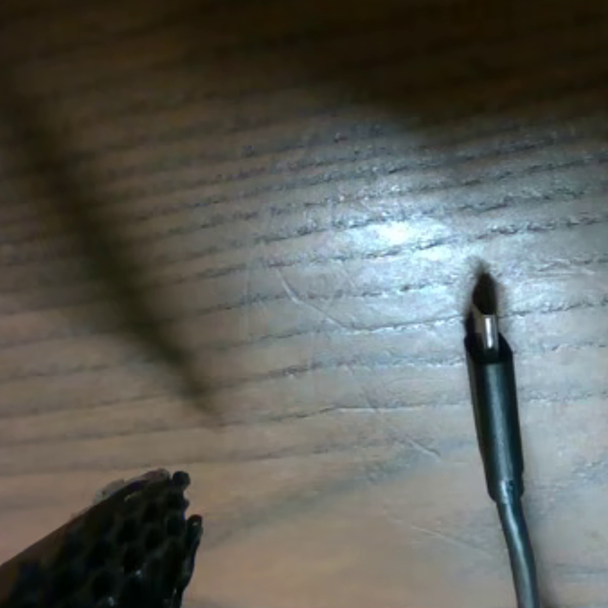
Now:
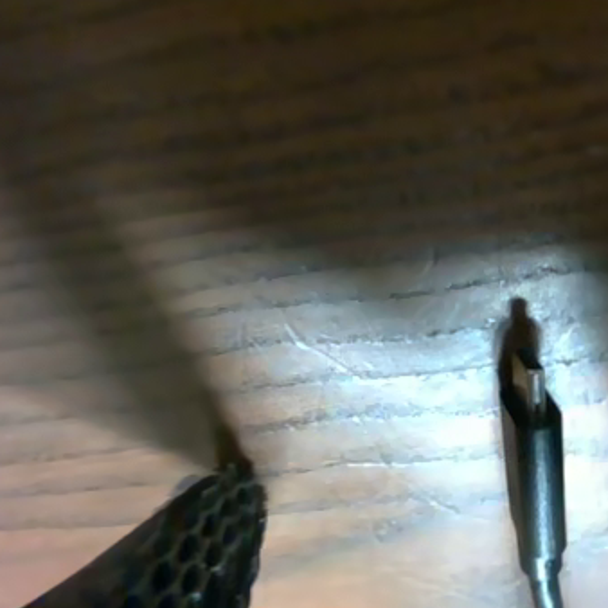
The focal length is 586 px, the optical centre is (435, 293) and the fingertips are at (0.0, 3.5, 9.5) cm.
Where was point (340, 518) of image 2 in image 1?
[337, 462]
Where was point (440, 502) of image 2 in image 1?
[423, 446]
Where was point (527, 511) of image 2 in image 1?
[488, 440]
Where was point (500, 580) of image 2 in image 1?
[484, 523]
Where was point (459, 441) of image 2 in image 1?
[435, 387]
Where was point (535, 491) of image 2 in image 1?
[492, 421]
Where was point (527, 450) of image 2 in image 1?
[483, 383]
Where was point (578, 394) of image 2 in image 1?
[533, 343]
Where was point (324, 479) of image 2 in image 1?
[321, 423]
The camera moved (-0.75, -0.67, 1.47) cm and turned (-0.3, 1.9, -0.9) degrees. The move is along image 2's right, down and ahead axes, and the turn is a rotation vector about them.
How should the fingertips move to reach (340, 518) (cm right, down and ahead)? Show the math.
Match in image 1: (337, 462)
Lens distortion: small
Corrected for the turn = (337, 462) rotated by (0.3, -1.9, 0.9) degrees = (314, 458)
Disparity in y = 458 − 518 = -60 px
Pixels from centre = 458 − 293 = 165 px
Depth = (focal length × move down − pixels from centre × move ahead) / disparity = (586 × (-0.67) − 165 × 1.47) / (-60) = (-392.62 − 242.55) / (-60) = -635.17 / (-60) = 10.6 cm
Right of the camera = (x − centre x) × depth / focal length = (340 − 435) × 10.6 / 586 = -1.7 cm
Down from the camera = (y − centre y) × depth / focal length = (518 − 293) × 10.6 / 586 = 4.1 cm
From the fingertips = (right, down, depth) − fingertips = (-1.7, 4.1, 10.6) − (0.0, 3.5, 9.5) = (-1.7, 0.6, 1.1) cm
Is that point where the fingertips would close? maybe
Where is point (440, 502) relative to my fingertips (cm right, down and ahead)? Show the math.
Match in image 1: (423, 446)
Lens distortion: small
Corrected for the turn = (423, 446) rotated by (0.3, -1.9, 0.9) degrees = (401, 443)
Disparity in y = 443 − 502 = -59 px
Pixels from centre = 443 − 293 = 150 px
Depth = (focal length × move down − pixels from centre × move ahead) / disparity = (586 × (-0.67) − 150 × 1.47) / (-59) = (-392.62 − 220.5) / (-59) = -613.12 / (-59) = 10.4 cm
Right of the camera = (x − centre x) × depth / focal length = (440 − 435) × 10.4 / 586 = 0.1 cm
Down from the camera = (y − centre y) × depth / focal length = (502 − 293) × 10.4 / 586 = 3.7 cm
From the fingertips = (right, down, depth) − fingertips = (0.1, 3.7, 10.4) − (0.0, 3.5, 9.5) = (0.1, 0.2, 0.9) cm
Is that point where the fingertips would close? maybe
